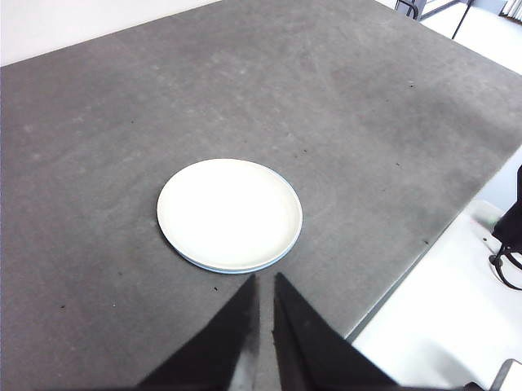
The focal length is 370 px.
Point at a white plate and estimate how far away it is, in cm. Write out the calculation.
Pixel: (231, 213)
Edge pixels: (157, 216), (302, 216)
Size in pixels = 302 - 157 = 145 px
Physical size: about 20.9 cm
Depth = focal length * physical size / size in pixels = 370 * 20.9 / 145 = 53.3 cm
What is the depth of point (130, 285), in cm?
47.1
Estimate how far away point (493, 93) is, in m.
0.836
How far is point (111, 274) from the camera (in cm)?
47.7
